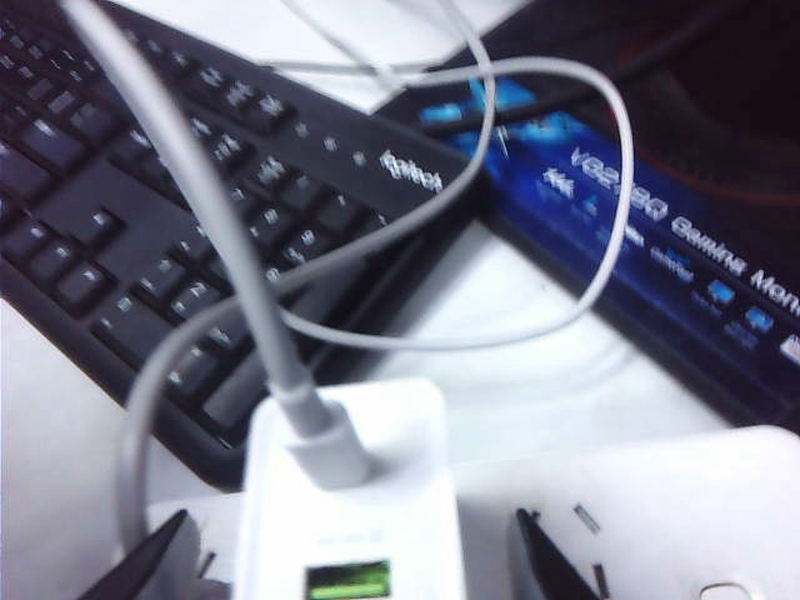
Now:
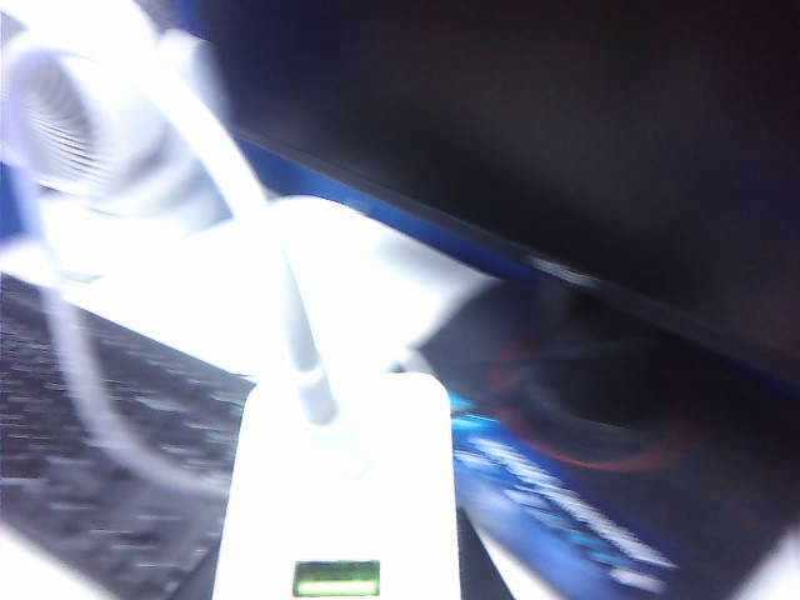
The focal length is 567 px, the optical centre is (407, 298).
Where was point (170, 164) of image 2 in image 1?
out of view
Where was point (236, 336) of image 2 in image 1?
[240, 23]
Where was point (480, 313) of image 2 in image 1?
out of view
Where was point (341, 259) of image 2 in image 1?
out of view
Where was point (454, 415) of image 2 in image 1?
[530, 120]
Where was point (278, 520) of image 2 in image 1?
moved
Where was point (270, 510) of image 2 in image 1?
moved
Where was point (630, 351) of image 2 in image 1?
out of view
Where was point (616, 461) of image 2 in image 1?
[778, 189]
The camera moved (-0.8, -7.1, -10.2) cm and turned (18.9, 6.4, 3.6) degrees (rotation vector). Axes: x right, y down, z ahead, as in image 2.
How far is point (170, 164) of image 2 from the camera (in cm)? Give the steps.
Match in image 1: out of view, so can't triangulate
Depth by eye ≈ 59.3 cm
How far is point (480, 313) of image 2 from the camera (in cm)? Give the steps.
Match in image 1: out of view, so can't triangulate
Depth by eye ≈ 46.1 cm
